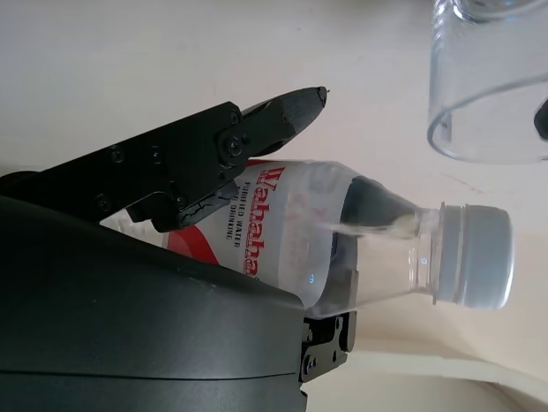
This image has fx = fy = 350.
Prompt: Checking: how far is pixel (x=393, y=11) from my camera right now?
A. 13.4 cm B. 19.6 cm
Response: B. 19.6 cm

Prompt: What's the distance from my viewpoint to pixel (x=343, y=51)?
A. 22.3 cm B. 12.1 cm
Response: A. 22.3 cm

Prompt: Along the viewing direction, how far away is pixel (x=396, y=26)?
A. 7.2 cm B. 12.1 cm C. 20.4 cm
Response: C. 20.4 cm

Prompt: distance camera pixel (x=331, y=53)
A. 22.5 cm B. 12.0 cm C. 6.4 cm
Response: A. 22.5 cm

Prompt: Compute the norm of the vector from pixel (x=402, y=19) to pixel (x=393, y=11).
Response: 0.8 cm

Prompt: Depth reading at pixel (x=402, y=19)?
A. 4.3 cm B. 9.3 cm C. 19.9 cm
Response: C. 19.9 cm

